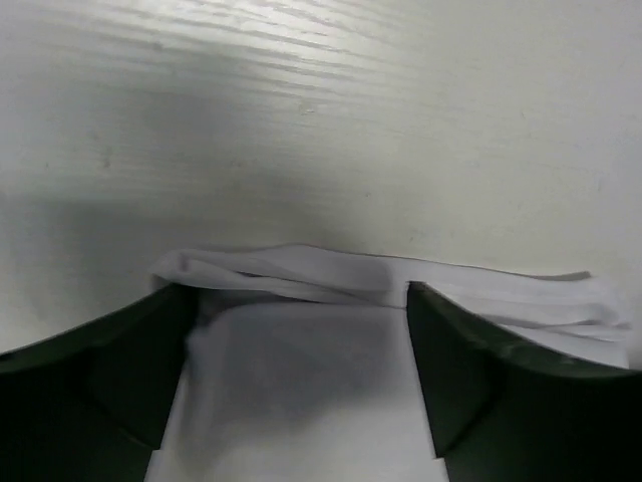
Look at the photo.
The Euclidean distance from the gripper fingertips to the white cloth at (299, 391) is six centimetres.
